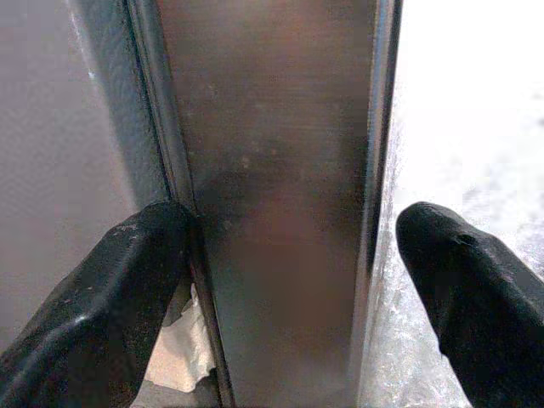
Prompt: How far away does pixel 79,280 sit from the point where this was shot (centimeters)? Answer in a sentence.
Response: The distance between the lens and pixel 79,280 is 6.1 centimeters.

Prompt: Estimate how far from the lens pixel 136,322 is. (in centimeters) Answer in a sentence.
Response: The range from the camera to pixel 136,322 is 6.7 centimeters.

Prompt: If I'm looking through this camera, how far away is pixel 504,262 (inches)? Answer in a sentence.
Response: Pixel 504,262 appears at a camera distance of 2.6 inches.

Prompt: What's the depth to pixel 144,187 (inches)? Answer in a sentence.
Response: Pixel 144,187 lies at roughly 3.8 inches from the camera.

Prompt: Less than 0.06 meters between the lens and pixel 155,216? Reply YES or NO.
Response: NO.

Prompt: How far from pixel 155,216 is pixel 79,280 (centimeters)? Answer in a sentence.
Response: The 3D distance between pixel 79,280 and pixel 155,216 comes to 2.5 centimeters.

